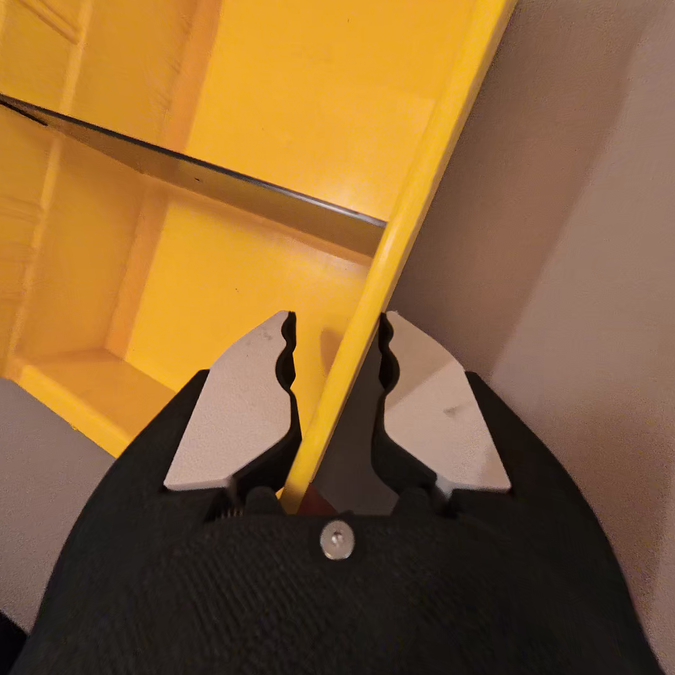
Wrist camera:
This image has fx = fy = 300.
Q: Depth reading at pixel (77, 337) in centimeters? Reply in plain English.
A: Pixel (77, 337) has a depth from the camera of 20.2 cm.
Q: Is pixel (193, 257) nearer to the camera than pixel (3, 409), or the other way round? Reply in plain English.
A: Of pixel (3, 409) and pixel (193, 257), the one in front from the camera's view is pixel (193, 257).
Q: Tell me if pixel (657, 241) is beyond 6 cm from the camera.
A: Yes
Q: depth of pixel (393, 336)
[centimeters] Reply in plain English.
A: The z-distance from the camera to pixel (393, 336) is 10.9 cm.
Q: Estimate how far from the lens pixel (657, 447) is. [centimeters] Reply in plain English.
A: From the lens, pixel (657, 447) is about 12.7 cm away.
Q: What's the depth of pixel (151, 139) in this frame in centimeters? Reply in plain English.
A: Along the camera's viewing axis, pixel (151, 139) is 19.0 cm out.
